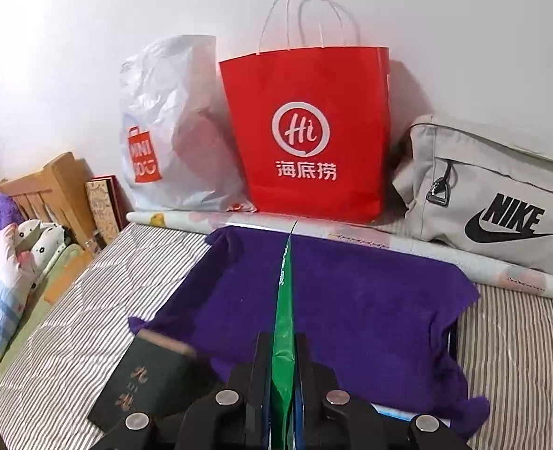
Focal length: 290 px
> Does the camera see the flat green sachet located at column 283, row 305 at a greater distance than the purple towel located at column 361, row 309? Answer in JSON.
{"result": false}
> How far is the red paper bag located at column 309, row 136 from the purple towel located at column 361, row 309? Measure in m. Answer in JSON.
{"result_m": 0.247}
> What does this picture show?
A black gripper holds a thin green item above a purple cloth, with several bags standing against a white wall behind it.
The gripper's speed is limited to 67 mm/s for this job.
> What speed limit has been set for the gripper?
67 mm/s
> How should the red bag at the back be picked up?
Lift it by its handles.
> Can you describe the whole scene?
A purple cloth lies over a striped surface, with a dark book beside it on the left. Behind them, a white plastic bag, a red bag and a light grey bag are lined up against a pale wall. Black gripper jaws at the bottom hold a narrow green item upright.
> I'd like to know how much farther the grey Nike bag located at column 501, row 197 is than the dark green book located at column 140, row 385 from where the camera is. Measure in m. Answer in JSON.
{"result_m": 0.077}
